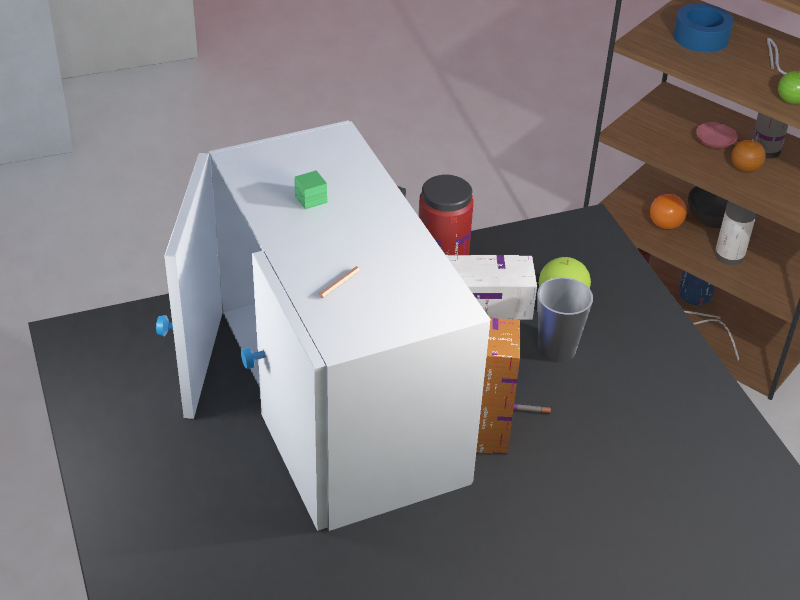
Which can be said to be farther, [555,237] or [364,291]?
[555,237]

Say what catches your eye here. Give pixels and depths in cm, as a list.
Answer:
- cup [562, 317]: 183.4 cm
- block [310, 189]: 166.2 cm

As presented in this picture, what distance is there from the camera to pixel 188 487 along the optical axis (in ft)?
5.630

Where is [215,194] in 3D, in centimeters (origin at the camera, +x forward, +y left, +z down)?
(181.0, 25.6, -14.6)

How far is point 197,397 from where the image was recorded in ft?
5.960

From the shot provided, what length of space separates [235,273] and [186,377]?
22.7cm

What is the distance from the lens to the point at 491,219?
11.074 feet

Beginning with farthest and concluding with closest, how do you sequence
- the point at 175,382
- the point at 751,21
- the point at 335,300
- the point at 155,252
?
1. the point at 155,252
2. the point at 751,21
3. the point at 175,382
4. the point at 335,300

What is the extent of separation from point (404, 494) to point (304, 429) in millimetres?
182

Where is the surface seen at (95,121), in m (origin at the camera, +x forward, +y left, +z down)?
(3.644, 0.849, -0.498)

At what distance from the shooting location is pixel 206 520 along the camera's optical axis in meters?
1.677

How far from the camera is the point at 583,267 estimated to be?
1968 mm

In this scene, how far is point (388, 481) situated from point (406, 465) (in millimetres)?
32

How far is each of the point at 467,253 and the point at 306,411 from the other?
57.1 cm

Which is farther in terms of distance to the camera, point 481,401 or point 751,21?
point 751,21

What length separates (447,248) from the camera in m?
2.005

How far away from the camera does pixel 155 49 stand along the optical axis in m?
3.833

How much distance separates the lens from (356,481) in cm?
162.8
